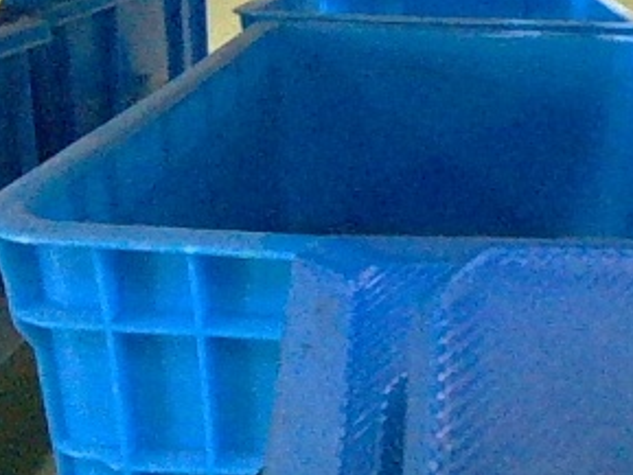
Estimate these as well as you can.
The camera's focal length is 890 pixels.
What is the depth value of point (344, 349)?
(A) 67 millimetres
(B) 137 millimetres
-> (A) 67 millimetres
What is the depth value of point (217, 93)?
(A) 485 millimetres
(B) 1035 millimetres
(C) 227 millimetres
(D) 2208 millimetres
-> (A) 485 millimetres
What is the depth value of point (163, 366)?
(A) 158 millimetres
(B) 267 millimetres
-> (B) 267 millimetres
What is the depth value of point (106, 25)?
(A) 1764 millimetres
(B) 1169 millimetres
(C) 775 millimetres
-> (C) 775 millimetres
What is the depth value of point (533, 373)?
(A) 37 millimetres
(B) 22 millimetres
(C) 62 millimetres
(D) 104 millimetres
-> (C) 62 millimetres
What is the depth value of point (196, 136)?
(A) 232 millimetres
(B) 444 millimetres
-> (B) 444 millimetres
